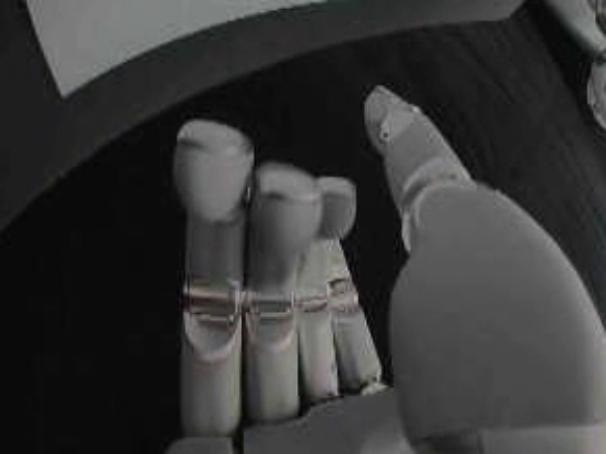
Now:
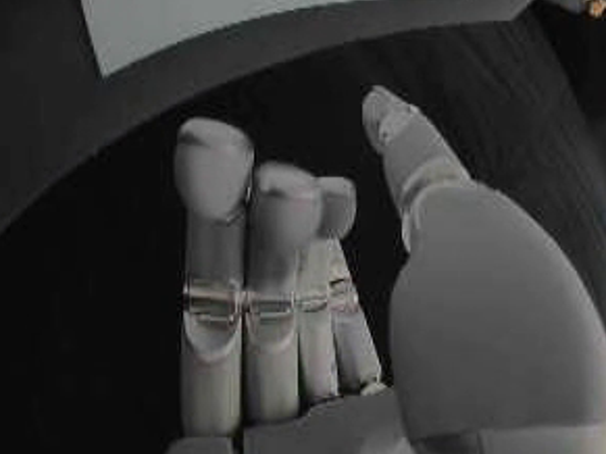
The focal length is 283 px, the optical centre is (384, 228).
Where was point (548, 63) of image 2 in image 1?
[544, 62]
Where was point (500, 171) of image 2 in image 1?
[499, 171]
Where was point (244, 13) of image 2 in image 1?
[215, 15]
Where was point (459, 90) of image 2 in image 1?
[453, 92]
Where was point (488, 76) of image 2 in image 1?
[483, 76]
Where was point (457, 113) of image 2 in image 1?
[452, 115]
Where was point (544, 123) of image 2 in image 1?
[541, 123]
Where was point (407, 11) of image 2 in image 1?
[393, 9]
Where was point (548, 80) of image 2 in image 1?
[544, 79]
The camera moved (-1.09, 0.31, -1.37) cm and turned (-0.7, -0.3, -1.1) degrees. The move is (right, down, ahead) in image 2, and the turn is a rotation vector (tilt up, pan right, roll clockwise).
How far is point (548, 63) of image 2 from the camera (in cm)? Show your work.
In image 1: (544, 62)
Lens distortion: too large to triangulate
Depth by eye ≈ 152.7 cm
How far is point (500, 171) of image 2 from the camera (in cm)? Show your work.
In image 1: (499, 171)
Lens distortion: too large to triangulate
Depth by eye ≈ 110.3 cm
